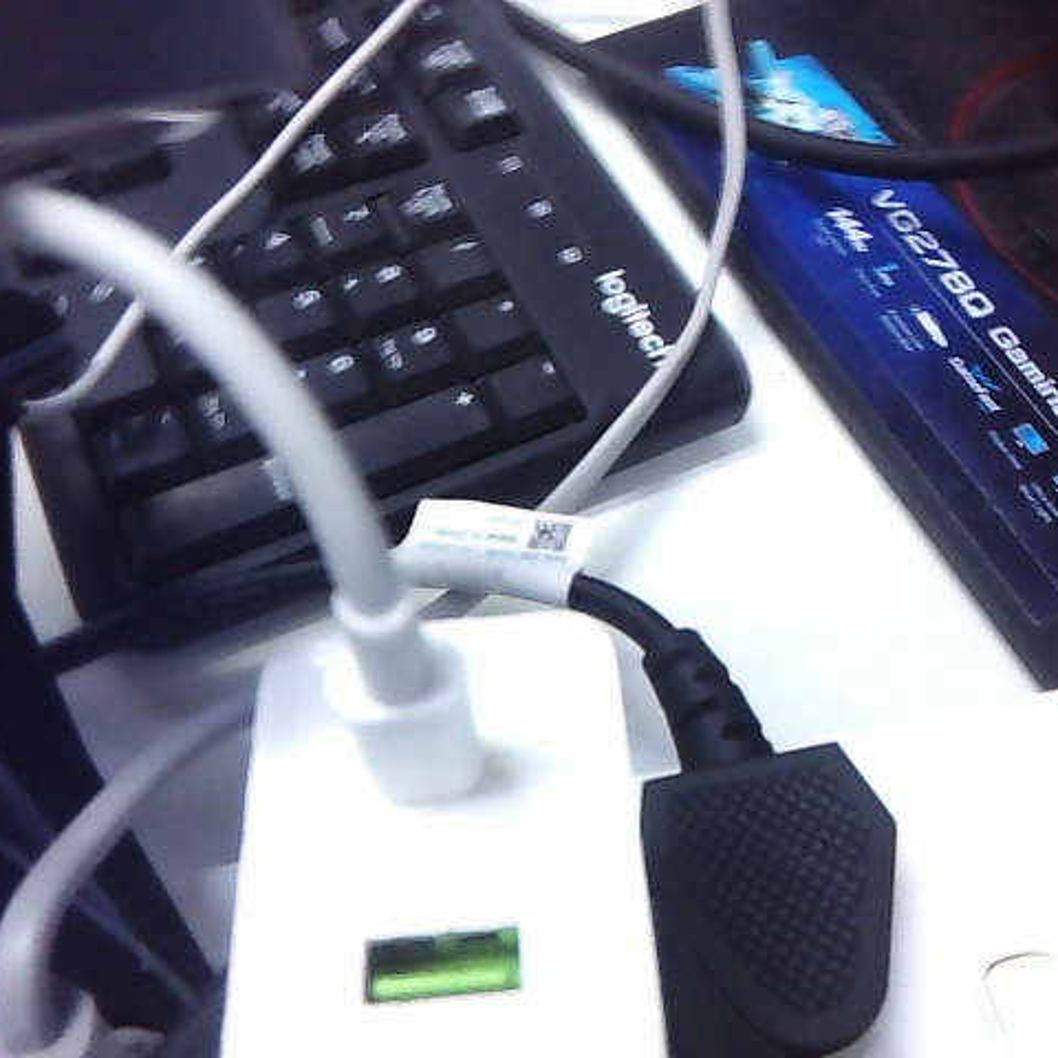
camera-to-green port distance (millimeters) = 81
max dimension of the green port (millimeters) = 12
